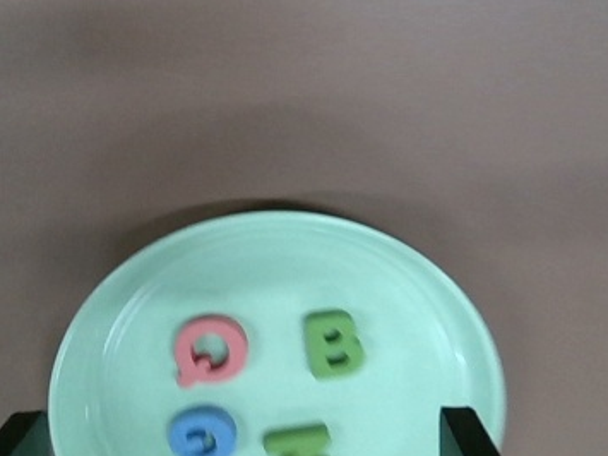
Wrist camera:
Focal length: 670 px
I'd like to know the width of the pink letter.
Around 1.3 in.
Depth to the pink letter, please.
Around 11.6 in.
